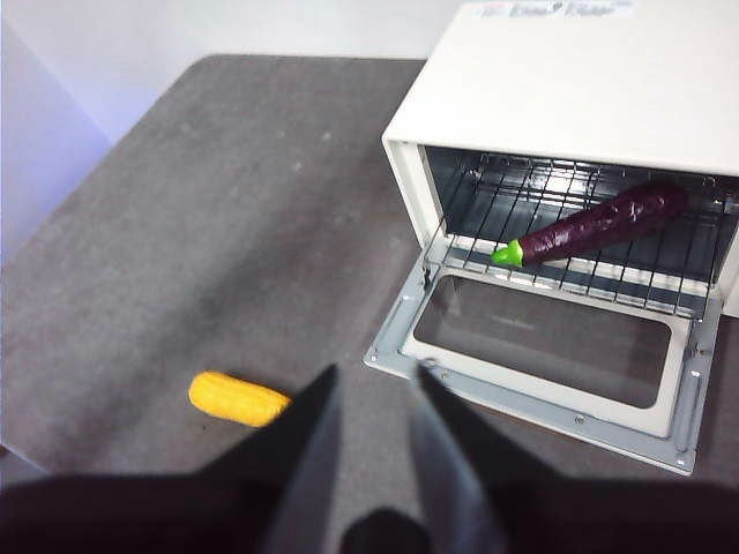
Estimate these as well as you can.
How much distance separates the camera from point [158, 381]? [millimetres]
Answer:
Approximately 628mm.
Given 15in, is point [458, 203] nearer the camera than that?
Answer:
No.
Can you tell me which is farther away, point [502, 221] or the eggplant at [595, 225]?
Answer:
Point [502, 221].
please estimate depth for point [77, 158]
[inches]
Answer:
Approximately 59in.
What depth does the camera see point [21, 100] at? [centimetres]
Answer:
Approximately 132cm.
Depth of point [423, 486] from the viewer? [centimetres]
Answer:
Approximately 11cm.
